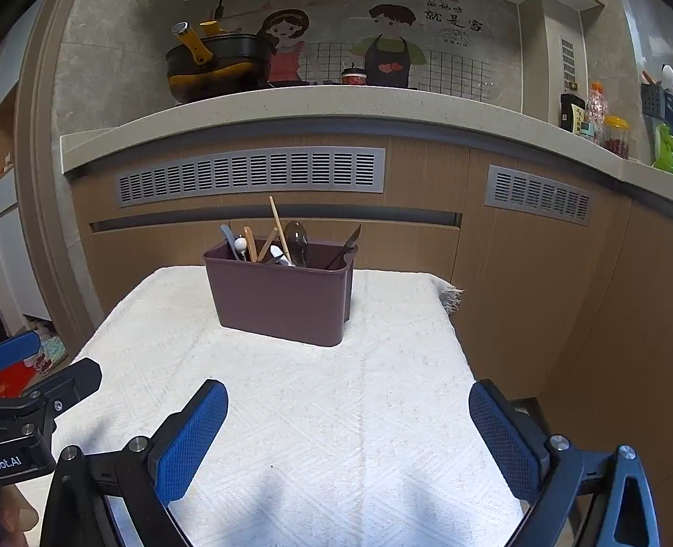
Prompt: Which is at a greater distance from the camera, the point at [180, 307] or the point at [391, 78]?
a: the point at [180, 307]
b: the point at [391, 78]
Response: b

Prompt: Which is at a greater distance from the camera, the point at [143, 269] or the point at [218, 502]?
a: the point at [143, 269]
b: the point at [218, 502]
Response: a

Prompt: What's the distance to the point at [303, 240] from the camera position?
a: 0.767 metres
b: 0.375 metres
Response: b

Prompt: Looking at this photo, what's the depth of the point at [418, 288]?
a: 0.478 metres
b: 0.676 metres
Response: a

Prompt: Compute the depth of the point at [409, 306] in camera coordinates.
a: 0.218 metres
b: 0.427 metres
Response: b

